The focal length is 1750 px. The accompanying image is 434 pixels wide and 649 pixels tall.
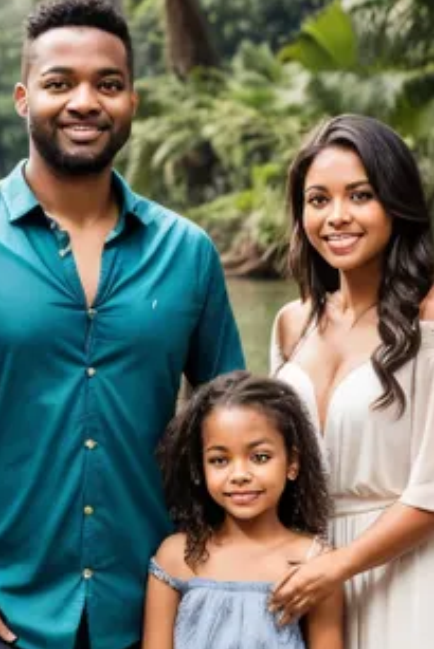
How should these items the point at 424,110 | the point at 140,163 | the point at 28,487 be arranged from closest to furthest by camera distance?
the point at 28,487 → the point at 424,110 → the point at 140,163

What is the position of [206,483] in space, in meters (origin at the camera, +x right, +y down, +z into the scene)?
(-0.01, 0.22, 2.37)

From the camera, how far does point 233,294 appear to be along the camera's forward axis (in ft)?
78.5

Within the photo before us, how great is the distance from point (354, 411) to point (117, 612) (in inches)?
16.7

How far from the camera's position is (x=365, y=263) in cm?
246

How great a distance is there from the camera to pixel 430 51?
22.0m

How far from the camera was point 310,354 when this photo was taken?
250 cm

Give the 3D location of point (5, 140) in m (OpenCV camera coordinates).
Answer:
(-6.49, -5.62, 54.11)

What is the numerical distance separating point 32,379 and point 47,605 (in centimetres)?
30

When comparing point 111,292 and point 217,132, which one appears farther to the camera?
point 217,132

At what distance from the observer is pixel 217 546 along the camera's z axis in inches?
93.6

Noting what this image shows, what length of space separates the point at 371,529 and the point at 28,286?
56 cm

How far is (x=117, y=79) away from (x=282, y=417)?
507 millimetres

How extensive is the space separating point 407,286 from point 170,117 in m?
23.9

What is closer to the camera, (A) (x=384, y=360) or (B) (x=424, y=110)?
(A) (x=384, y=360)

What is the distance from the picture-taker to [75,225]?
7.86ft

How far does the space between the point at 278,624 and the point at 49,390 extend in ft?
1.43

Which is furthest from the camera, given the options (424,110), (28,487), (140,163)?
(140,163)

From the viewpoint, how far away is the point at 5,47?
54338 millimetres

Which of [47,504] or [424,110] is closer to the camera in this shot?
[47,504]

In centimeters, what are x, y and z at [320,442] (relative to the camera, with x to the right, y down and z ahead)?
(14, 16, 241)

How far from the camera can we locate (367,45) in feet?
73.1

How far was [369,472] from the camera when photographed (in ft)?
7.83
